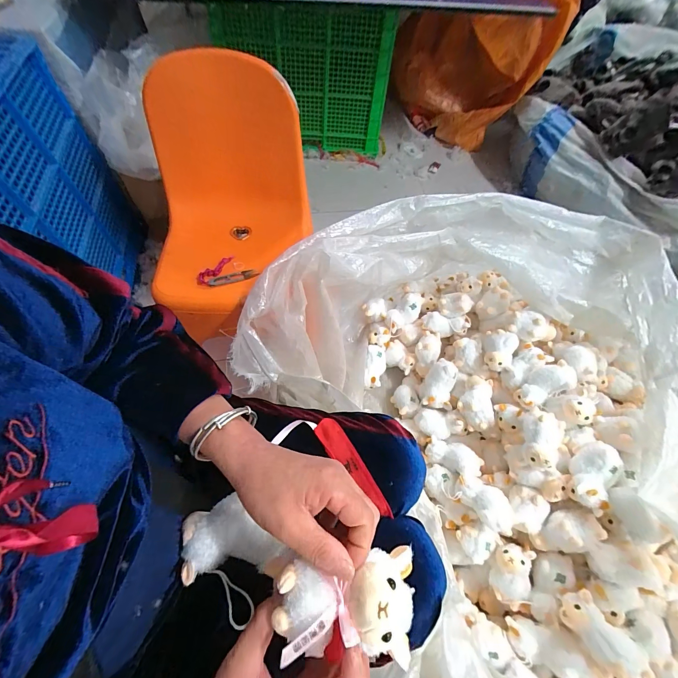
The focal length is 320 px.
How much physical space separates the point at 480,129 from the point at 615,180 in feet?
2.044

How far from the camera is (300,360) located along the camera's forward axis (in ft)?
2.202

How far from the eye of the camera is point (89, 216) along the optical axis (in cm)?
79.5

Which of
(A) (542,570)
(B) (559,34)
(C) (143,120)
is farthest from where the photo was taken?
(B) (559,34)

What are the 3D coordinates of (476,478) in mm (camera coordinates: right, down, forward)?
(292, 296, 677)

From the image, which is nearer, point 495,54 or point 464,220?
point 464,220

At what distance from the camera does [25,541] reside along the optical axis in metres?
0.162

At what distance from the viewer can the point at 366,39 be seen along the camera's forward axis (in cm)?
106.8

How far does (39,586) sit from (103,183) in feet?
3.147

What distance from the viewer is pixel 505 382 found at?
761mm

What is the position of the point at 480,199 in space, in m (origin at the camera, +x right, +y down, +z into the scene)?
(0.304, -0.302, 0.685)

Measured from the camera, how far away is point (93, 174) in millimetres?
811

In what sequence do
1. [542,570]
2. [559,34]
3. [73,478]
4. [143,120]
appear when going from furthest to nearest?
[559,34]
[143,120]
[542,570]
[73,478]

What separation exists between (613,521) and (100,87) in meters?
1.382

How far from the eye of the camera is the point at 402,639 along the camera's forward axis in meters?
0.231

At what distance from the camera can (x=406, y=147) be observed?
1.474m

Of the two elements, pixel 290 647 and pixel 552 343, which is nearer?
pixel 290 647

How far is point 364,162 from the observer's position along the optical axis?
52.66 inches

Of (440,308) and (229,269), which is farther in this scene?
(440,308)

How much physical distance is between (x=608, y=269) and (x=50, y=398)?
1.029m

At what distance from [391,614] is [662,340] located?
0.739m

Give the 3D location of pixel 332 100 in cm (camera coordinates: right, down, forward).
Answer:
(-2.9, -104.0, 136.5)

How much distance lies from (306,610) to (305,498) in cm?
7.8
